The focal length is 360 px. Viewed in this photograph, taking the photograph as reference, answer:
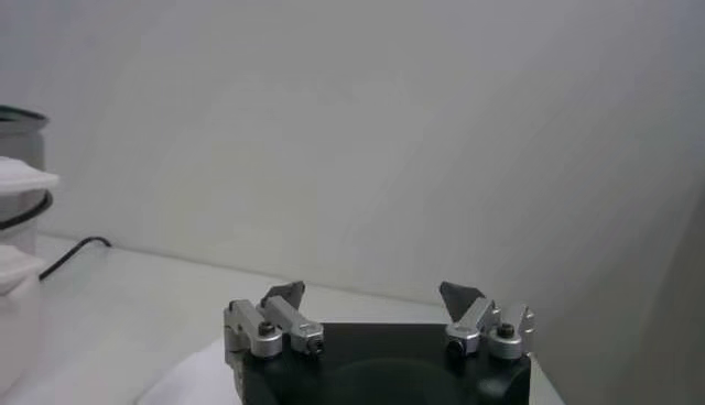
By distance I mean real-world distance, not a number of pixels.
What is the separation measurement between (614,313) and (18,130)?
74.0cm

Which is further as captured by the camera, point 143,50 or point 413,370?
point 143,50

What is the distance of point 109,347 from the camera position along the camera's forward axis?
0.37 metres

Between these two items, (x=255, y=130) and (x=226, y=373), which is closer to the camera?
(x=226, y=373)

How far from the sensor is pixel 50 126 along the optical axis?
0.57m

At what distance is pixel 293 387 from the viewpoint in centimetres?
12.2

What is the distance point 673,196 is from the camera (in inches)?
19.90

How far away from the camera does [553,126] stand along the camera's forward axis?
49.8cm

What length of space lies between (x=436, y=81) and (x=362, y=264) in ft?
0.95

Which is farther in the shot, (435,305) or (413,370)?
(435,305)

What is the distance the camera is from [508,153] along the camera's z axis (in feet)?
1.68

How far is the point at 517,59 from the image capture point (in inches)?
19.12

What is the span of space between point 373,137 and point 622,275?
0.42 meters

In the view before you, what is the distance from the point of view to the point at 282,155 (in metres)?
0.54

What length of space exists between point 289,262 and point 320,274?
0.05m

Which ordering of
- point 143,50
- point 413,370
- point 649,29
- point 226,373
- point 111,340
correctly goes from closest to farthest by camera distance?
point 413,370 → point 226,373 → point 111,340 → point 649,29 → point 143,50

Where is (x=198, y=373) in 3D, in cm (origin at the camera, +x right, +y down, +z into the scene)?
(-14.1, 15.2, 32.1)

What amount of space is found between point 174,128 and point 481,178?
0.47 meters

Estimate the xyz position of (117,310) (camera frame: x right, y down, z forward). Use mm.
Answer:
(-286, 128, 428)

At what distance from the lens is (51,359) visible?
0.34 m

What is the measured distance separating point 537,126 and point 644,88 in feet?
0.47

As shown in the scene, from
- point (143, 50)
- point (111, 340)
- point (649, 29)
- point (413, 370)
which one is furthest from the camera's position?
point (143, 50)

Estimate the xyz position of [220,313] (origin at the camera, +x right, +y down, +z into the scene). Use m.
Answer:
(-0.173, 0.139, 0.458)
